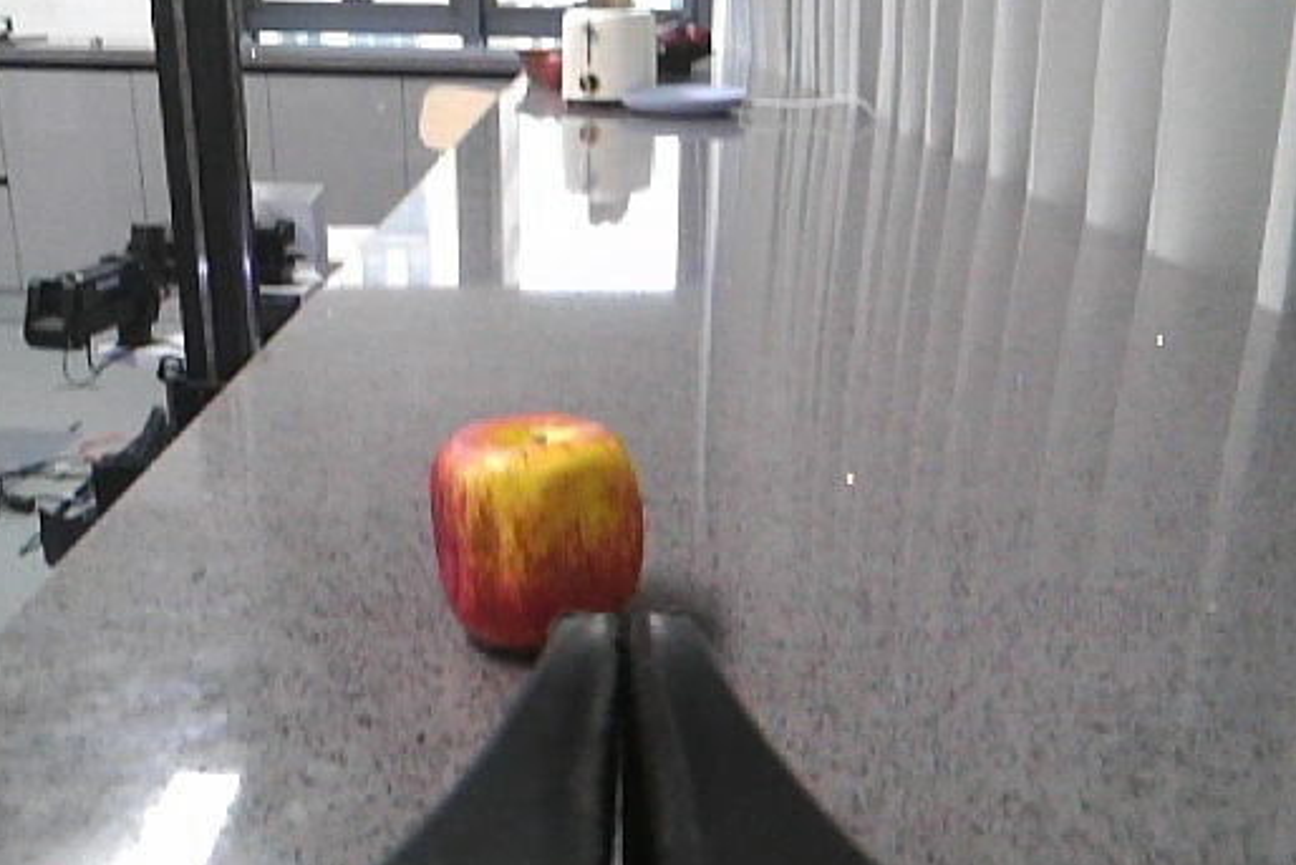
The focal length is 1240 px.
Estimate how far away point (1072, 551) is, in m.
0.445
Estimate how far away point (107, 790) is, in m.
0.310
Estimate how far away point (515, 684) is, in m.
0.351
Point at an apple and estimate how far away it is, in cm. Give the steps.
Pixel: (538, 530)
Edges: (437, 547), (644, 512)
Size in pixels = sqrt((644 - 437)^2 + (547 - 512)^2) = 210 px
Physical size: about 6.5 cm
Depth = focal length * physical size / size in pixels = 1240 * 6.5 / 210 = 38.4 cm
